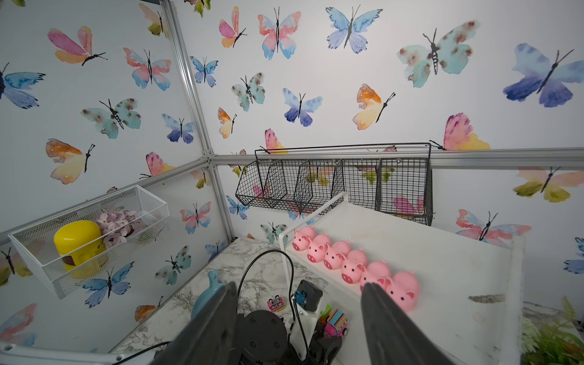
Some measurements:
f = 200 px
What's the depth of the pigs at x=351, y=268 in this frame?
I'd estimate 274 mm.

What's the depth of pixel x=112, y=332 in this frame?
I'd estimate 652 mm.

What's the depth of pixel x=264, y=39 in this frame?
I'd estimate 636 mm.

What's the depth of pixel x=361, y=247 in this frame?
I'd estimate 341 mm.

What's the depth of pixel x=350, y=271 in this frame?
I'd estimate 274 mm.

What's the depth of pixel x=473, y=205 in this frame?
I'd estimate 539 mm.

